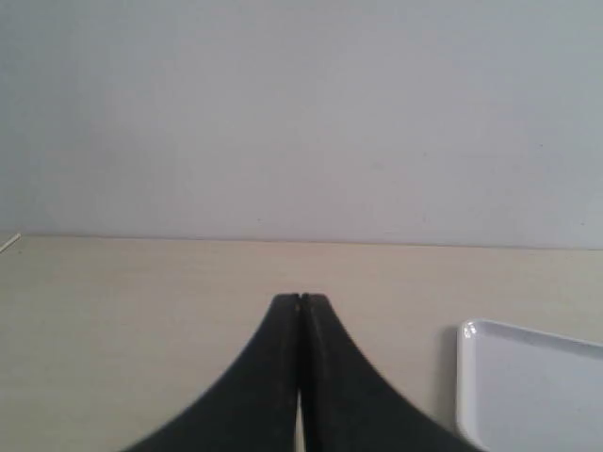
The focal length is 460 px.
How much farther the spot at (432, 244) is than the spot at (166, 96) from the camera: 10 cm.
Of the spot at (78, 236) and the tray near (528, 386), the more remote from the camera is the spot at (78, 236).
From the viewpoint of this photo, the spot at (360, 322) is 51 cm away.
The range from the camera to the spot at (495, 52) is 56 cm.
